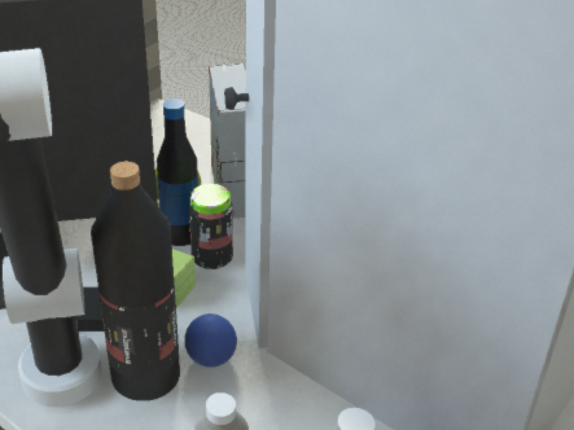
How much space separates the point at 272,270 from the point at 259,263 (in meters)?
0.018

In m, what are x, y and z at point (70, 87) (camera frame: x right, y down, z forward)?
(-0.275, -0.163, 0.978)

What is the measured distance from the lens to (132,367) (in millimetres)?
921

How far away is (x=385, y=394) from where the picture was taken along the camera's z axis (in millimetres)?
924

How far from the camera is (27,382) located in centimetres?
92.7

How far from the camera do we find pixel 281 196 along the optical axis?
873mm

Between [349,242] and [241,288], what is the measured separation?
0.321 metres

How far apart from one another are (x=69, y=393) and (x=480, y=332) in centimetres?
47.6

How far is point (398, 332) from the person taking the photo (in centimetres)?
86.2

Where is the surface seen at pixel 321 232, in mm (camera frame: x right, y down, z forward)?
(37, 19, 861)

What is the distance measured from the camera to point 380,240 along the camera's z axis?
814 millimetres

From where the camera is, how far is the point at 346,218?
828 mm

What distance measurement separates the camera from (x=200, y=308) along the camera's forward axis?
3.576 feet
